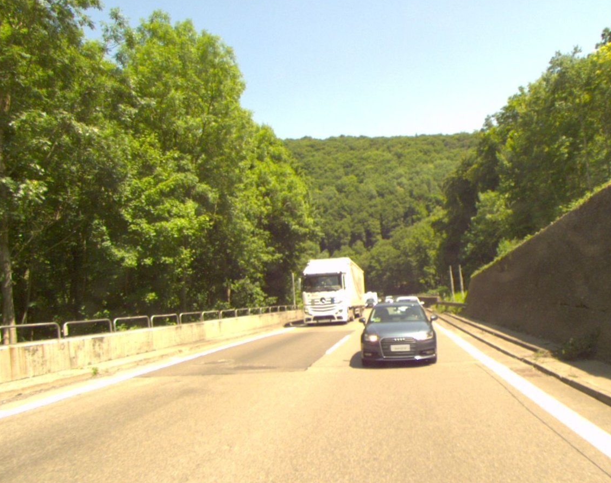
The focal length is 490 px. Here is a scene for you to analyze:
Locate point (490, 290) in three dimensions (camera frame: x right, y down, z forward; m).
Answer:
(8.57, 2.24, 21.43)

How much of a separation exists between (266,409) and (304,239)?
4620 centimetres

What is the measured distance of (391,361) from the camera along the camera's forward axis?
37.9 ft

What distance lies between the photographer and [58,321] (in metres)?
30.3

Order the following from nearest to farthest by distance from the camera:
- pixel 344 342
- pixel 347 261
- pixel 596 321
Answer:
pixel 596 321
pixel 344 342
pixel 347 261

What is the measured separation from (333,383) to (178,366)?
19.5 feet

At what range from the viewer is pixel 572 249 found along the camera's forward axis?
469 inches

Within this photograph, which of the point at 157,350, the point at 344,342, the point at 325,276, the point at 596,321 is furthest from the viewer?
the point at 325,276

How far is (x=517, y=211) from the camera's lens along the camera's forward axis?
56.1 metres

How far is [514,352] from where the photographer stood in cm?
1110

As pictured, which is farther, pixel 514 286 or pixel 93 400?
pixel 514 286

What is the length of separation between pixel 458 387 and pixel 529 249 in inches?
409

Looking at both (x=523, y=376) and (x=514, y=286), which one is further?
(x=514, y=286)

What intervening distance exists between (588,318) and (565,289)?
82.6 inches

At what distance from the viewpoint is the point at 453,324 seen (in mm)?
22438

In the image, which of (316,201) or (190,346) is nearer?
(190,346)

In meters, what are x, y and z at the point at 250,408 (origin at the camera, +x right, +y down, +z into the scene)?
(-0.81, 2.64, 7.72)

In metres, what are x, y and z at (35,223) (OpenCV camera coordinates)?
(-8.95, -0.47, 18.57)

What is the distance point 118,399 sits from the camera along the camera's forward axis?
367 inches

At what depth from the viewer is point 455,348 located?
1324 centimetres

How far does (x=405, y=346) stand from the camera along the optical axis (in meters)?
11.0

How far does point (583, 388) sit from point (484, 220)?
73.0 meters

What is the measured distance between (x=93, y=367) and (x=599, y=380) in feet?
37.9
